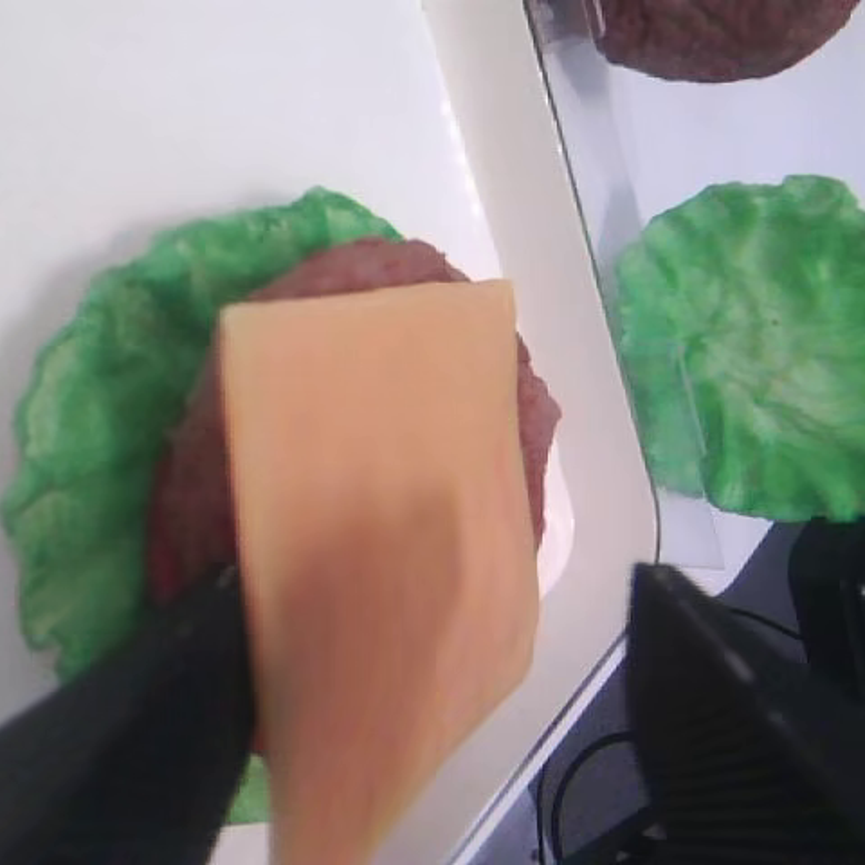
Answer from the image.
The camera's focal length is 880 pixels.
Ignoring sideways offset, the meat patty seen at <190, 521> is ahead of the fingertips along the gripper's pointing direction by 1.4 centimeters.
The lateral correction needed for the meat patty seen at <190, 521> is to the left.
